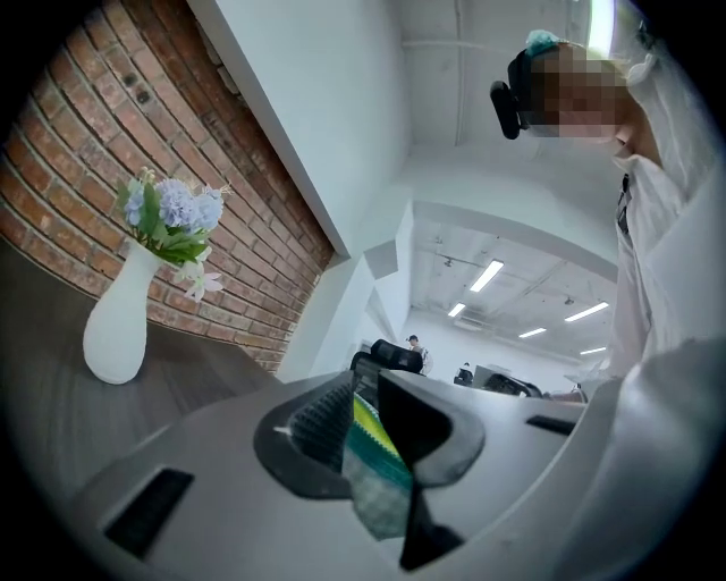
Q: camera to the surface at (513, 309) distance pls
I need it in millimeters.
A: 3714
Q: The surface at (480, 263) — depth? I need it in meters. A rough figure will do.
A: 2.94
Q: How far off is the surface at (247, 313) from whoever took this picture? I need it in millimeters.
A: 615
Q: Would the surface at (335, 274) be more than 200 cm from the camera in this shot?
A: Nope.
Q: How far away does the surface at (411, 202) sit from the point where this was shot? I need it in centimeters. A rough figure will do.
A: 121
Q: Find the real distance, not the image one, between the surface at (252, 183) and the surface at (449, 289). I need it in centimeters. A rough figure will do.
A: 459
